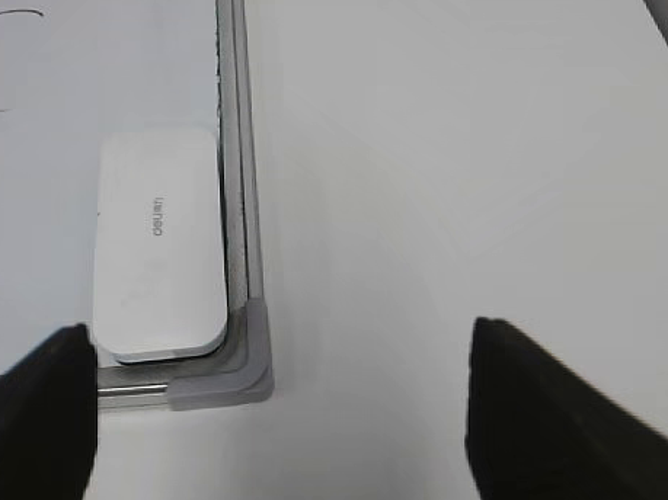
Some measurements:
Estimate how far from the lens the spot at pixel (479, 385) is. Answer in inches. Leave out the unit. 4.5
How far away from the viewer does the spot at pixel (651, 114) sit (inches)? Leave out the unit. 17.3
Can you tell how far the spot at pixel (60, 199) is from the camera (inches)? Leave out the unit. 14.9
Need depth of the spot at pixel (29, 279) from the camera. Answer in inches. Leave out the unit. 13.8
Give the 3D distance separating the spot at pixel (549, 467) and the spot at pixel (60, 199). Answer in inches. Leave out the unit. 13.4
Work out how far the spot at pixel (579, 157) is from the spot at pixel (29, 279). Answer in inches. Leave out the unit. 12.1
